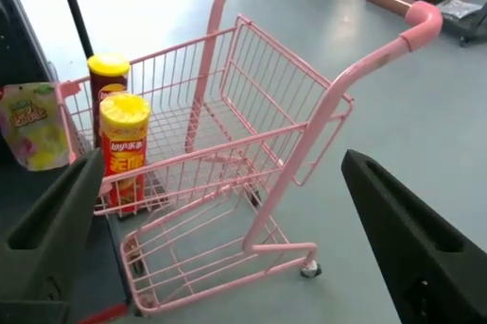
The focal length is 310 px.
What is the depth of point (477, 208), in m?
1.336
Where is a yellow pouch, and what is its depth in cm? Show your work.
Location: (29, 123)
Endpoints: (16, 84), (34, 171)
Span in pixels = √((34 − 16)² + (171 − 84)²) = 89 px
Real span ≈ 20.1 cm
Distance = focal length × real span / span in pixels = 310 × 20.1 / 89 = 70.0 cm
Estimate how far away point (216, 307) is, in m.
1.054
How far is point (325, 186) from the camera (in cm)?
138.8
